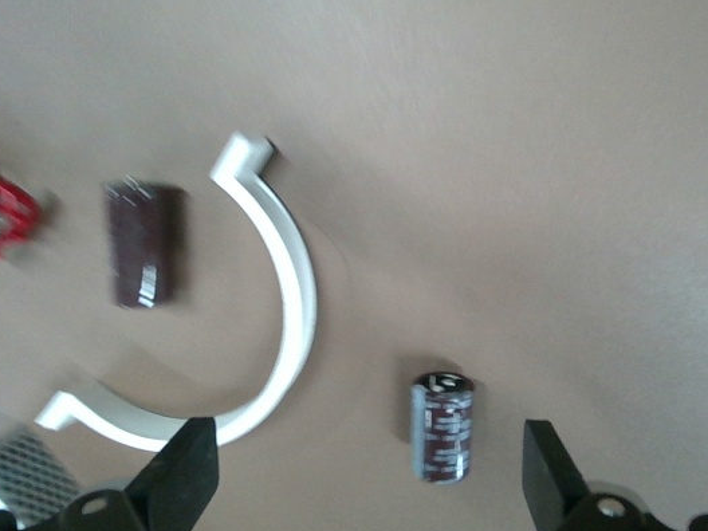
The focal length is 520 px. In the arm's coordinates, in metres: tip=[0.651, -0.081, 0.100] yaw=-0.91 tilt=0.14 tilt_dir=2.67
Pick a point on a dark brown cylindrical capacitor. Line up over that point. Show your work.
Dark brown cylindrical capacitor: pixel (441, 396)
Spot straight below the gripper: (408, 340)
Offset right in the image ≈ 0.018 m
Offset up in the image ≈ -0.021 m
Image right, in the arm's axes = (cos(yaw), sin(yaw)) = (cos(-0.91), sin(-0.91)) = (0.614, -0.790)
Image up, in the arm's axes = (-sin(yaw), cos(yaw)) = (0.790, 0.614)
Move = offset right * image right + offset up * image up = 0.018 * (0.614, -0.790) + (-0.021) * (0.790, 0.614) = (-0.006, -0.027) m
Goal = tip + move = (0.651, -0.081) + (-0.006, -0.027) = (0.645, -0.108) m
Distance to move = sqrt((-0.006)^2 + (-0.027)^2) = 0.028 m
Lined up to begin with (within 0.02 m)? 0.028 >= 0.02, so no
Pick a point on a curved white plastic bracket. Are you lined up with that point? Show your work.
Curved white plastic bracket: pixel (105, 412)
Spot straight below the gripper: (408, 340)
Offset right in the image ≈ -0.168 m
Offset up in the image ≈ -0.040 m
Image right, in the arm's axes = (cos(yaw), sin(yaw)) = (cos(-0.91), sin(-0.91)) = (0.614, -0.790)
Image up, in the arm's axes = (-sin(yaw), cos(yaw)) = (0.790, 0.614)
Move = offset right * image right + offset up * image up = -0.168 * (0.614, -0.790) + (-0.040) * (0.790, 0.614) = (-0.135, 0.108) m
Goal = tip + move = (0.651, -0.081) + (-0.135, 0.108) = (0.516, 0.027) m
Distance to move = sqrt((-0.135)^2 + 0.108^2) = 0.173 m
Lined up (within 0.02 m)? 0.173 >= 0.02, so no
